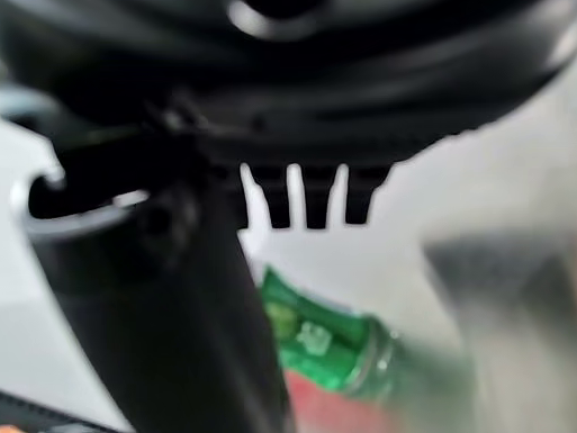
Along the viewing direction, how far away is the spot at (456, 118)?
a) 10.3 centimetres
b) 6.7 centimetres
b) 6.7 centimetres
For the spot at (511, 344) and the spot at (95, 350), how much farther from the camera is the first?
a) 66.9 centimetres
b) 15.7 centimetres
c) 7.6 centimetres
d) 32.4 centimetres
b) 15.7 centimetres
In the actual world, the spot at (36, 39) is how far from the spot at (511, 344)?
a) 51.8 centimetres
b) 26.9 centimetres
b) 26.9 centimetres
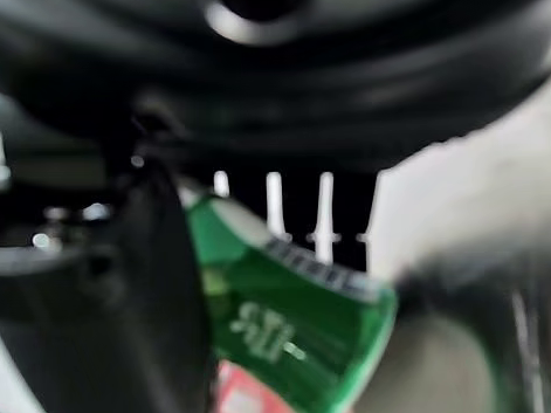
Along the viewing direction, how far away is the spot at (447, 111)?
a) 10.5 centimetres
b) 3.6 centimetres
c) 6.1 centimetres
c) 6.1 centimetres
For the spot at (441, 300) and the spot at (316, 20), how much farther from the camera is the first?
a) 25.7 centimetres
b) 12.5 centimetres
b) 12.5 centimetres
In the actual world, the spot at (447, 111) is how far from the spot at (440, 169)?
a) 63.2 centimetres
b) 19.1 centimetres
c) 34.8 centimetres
b) 19.1 centimetres
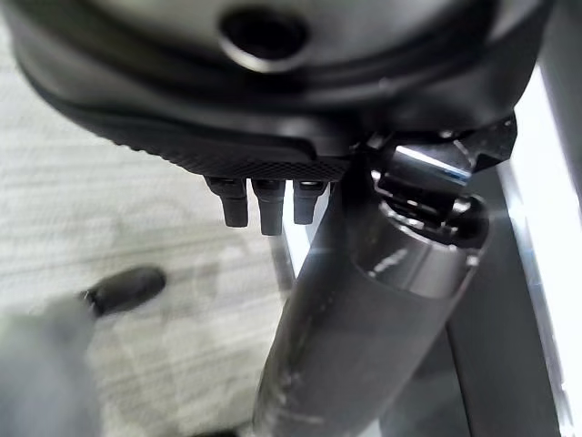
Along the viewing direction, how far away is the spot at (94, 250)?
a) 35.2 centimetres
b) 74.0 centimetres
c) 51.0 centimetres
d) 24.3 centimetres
c) 51.0 centimetres
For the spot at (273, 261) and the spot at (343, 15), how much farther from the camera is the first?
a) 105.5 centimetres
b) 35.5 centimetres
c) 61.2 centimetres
c) 61.2 centimetres
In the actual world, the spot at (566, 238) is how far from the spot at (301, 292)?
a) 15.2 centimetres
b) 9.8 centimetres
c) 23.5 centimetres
c) 23.5 centimetres
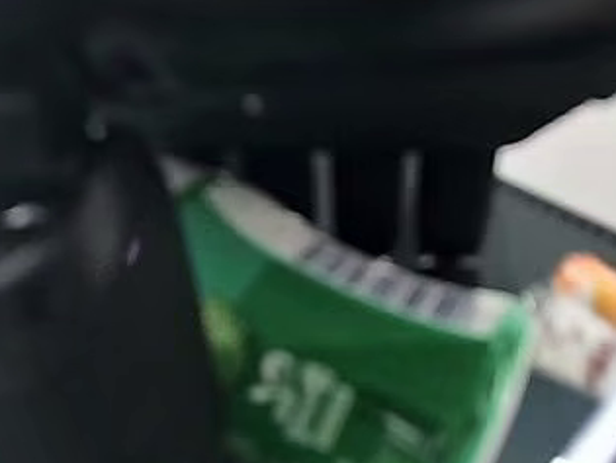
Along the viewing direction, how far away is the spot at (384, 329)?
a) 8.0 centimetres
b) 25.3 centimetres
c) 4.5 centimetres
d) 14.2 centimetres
a) 8.0 centimetres
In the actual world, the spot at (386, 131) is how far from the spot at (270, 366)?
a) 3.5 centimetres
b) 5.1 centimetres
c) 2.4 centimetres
a) 3.5 centimetres
